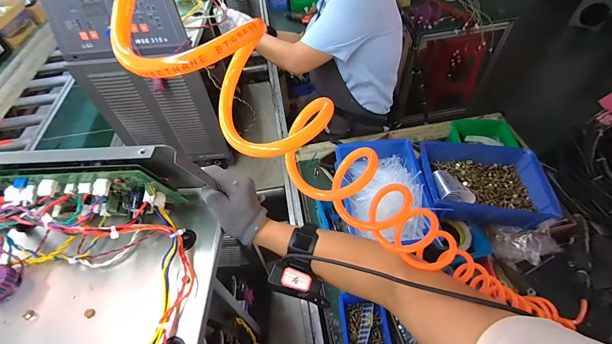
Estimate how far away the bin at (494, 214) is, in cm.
74.3
